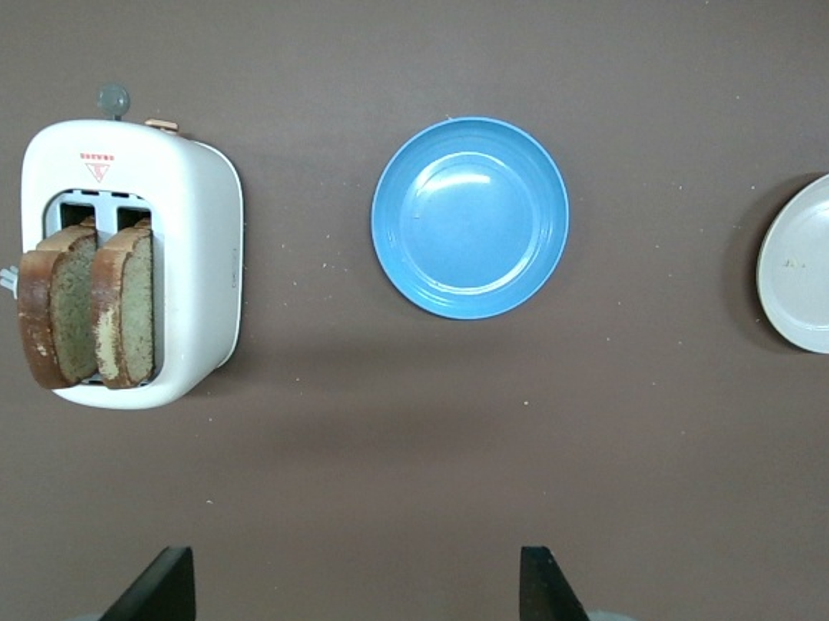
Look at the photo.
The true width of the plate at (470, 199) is 19.7 centimeters.
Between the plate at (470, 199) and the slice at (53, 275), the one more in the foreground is the slice.
